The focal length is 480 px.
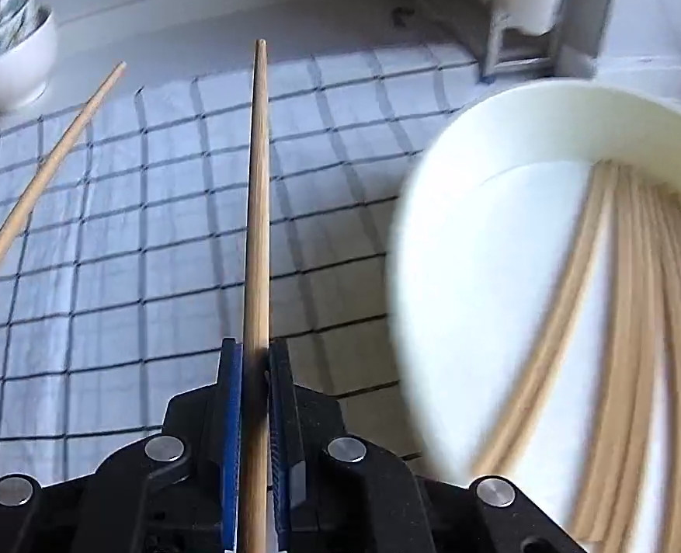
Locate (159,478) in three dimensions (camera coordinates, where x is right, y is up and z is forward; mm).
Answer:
(-29, -34, 70)

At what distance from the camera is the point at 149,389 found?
231 mm

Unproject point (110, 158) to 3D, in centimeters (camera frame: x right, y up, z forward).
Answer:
(-17.4, 9.0, 32.8)

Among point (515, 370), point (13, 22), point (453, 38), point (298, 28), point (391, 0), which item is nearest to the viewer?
point (515, 370)

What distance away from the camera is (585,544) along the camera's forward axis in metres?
0.162

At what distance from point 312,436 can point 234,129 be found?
11.86 inches

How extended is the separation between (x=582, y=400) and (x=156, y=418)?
21.0 cm

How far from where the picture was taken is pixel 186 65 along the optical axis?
408mm

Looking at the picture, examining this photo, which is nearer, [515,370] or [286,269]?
[515,370]

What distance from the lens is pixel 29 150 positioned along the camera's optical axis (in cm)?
32.7

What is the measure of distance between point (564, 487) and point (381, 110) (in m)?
0.286

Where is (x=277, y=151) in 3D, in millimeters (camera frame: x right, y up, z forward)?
(-43, 89, 330)

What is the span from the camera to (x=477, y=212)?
0.869 feet

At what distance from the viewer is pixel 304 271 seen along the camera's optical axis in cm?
27.4

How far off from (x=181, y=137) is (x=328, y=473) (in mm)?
317

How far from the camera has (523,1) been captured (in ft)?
0.958

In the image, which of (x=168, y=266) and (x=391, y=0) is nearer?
(x=168, y=266)

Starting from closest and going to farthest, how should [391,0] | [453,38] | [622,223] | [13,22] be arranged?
[622,223]
[13,22]
[453,38]
[391,0]

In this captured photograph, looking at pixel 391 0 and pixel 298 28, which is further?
pixel 391 0

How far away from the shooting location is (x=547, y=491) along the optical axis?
0.589 feet

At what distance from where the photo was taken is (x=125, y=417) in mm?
222

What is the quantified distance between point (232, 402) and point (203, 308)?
0.175 metres

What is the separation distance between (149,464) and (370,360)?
0.178m
